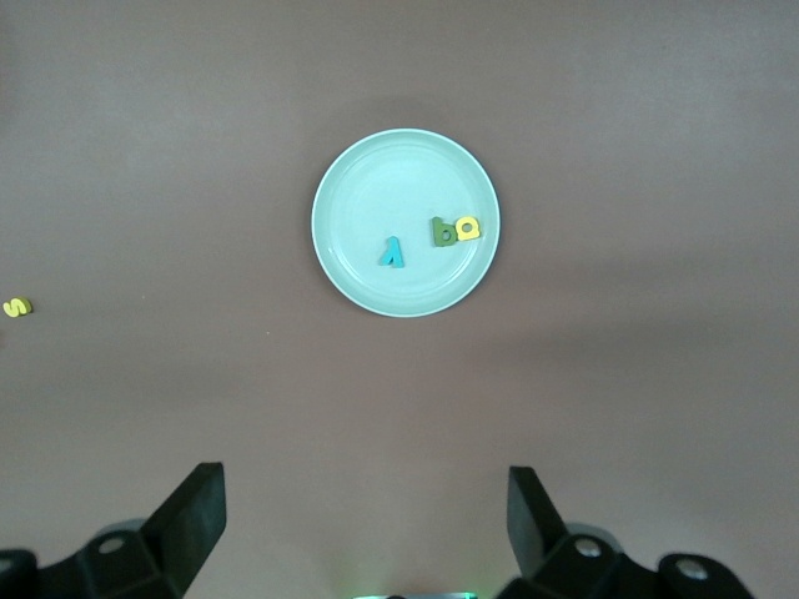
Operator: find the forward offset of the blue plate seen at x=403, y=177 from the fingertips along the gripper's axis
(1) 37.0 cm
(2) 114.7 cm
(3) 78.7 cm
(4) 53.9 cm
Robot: 1
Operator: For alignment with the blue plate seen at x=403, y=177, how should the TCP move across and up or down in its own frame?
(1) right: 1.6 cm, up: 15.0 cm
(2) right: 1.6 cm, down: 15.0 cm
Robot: 1
